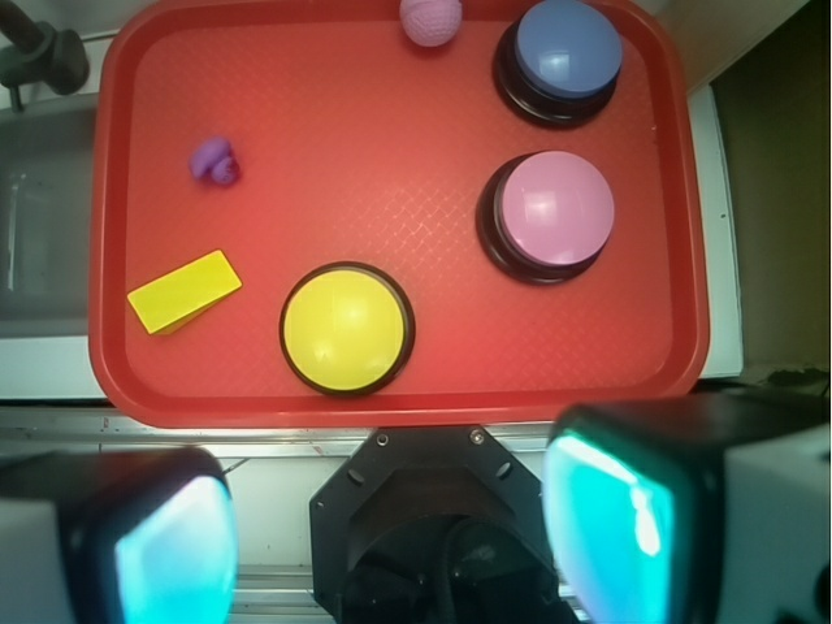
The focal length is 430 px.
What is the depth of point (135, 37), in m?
0.297
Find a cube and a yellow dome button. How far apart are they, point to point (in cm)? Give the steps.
Cube: pixel (186, 290), depth ≈ 27.3 cm
Yellow dome button: pixel (346, 325), depth ≈ 25.1 cm
Difference in the image plane ≈ 10.8 cm
Depth difference = 27.3 - 25.1 = 2.2 cm
Distance = sqrt(difference in the image plane^2 + depth difference^2) = sqrt(10.8^2 + 2.2^2) = 11.0 cm
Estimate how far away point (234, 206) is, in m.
0.296
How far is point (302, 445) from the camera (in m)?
0.285
